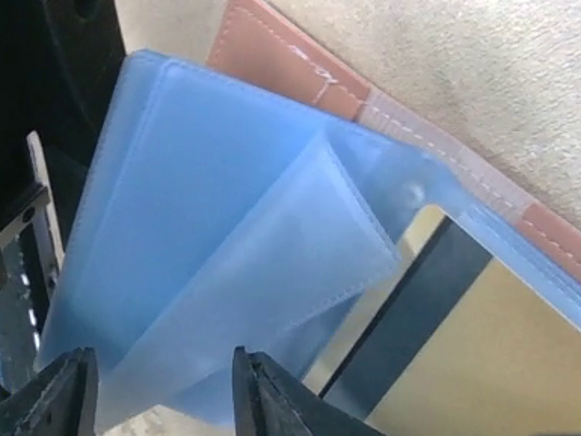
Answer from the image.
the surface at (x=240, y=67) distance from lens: 8in.
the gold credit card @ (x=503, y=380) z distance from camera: 5in.
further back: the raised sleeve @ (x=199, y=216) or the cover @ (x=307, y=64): The cover.
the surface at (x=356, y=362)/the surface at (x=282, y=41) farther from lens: The surface at (x=282, y=41).
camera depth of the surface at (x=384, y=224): 6in.
